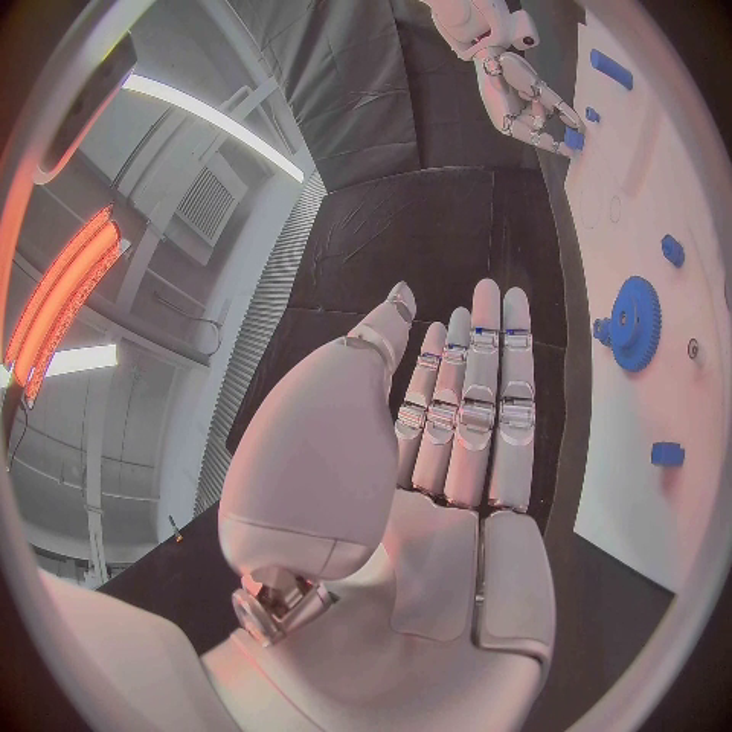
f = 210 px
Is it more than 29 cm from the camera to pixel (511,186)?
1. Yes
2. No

1

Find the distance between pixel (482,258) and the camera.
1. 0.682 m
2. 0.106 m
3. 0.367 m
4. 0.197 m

1

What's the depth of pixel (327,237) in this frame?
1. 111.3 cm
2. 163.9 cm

1

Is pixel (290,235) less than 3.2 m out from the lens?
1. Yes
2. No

1

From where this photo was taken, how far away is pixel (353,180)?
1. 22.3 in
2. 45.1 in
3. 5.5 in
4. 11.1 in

2

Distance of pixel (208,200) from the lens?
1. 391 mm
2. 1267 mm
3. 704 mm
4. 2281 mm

2

